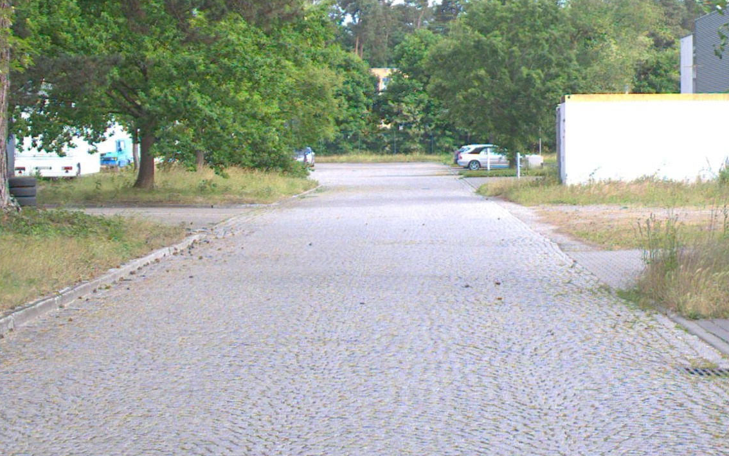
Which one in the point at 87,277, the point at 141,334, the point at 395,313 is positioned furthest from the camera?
the point at 87,277

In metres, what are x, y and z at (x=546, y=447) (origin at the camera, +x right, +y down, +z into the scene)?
(0.96, 1.15, 11.57)

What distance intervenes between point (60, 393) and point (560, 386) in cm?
326

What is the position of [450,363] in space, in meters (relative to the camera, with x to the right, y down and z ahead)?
(0.62, 0.97, 15.92)

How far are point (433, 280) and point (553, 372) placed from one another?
33.0 ft

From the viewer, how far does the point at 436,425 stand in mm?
12280

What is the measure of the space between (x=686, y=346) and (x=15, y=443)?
7618 mm

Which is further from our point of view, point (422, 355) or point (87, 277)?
point (87, 277)

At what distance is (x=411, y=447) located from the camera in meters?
11.3

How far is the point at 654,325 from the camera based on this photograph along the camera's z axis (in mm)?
19672

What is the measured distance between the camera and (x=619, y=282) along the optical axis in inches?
1003

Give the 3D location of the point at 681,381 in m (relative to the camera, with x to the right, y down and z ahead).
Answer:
(2.15, 1.04, 14.97)

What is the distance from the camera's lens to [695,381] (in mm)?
15005

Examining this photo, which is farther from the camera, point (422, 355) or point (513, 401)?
point (422, 355)

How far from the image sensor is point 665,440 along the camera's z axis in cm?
1183

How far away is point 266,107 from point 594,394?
49.2 metres

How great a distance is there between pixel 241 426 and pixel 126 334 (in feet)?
22.7

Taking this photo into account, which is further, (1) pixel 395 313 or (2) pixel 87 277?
(2) pixel 87 277

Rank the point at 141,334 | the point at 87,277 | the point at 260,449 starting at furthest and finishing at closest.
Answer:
1. the point at 87,277
2. the point at 141,334
3. the point at 260,449

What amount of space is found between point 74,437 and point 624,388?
4.07 metres

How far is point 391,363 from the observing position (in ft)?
52.4

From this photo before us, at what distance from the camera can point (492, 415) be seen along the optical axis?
1284 centimetres

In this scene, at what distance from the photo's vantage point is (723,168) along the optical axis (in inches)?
2315
